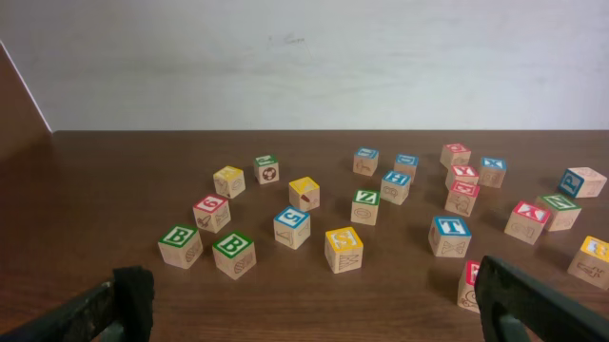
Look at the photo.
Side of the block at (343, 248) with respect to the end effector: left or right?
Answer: Right, I think.
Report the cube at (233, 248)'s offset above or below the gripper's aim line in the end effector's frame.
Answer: In the gripper frame, the vertical correction needed to align with the cube at (233, 248) is 12.8cm down.
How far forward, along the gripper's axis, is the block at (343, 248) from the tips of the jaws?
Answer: 16.6cm along the approach axis.
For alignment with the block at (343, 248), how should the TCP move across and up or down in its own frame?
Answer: The gripper should go 3.8cm to the right and 12.6cm down.
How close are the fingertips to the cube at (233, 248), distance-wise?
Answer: 22.1cm away.
